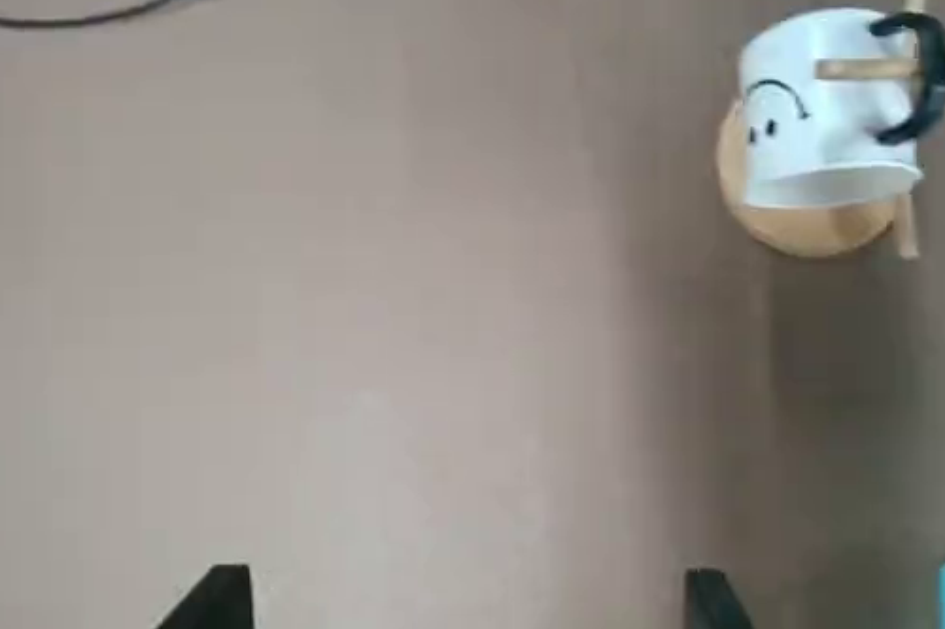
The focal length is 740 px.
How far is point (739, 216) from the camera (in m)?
0.58
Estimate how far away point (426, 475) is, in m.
0.60
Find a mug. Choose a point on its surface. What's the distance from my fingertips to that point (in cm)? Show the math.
Where the fingertips would meet: at (472, 578), depth ≈ 15.6 cm
Mug: at (830, 140), depth ≈ 37.6 cm
Ahead = object depth - fingertip depth = 37.6 - 15.6 = 22.0 cm
Right of the fingertips ≈ 17.2 cm
Down from the fingertips ≈ -15.4 cm
Total distance = √(ahead² + right² + down²) = √(22.0² + 17.2² + (-15.4)²) = 31.9 cm
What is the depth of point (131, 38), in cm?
59.5
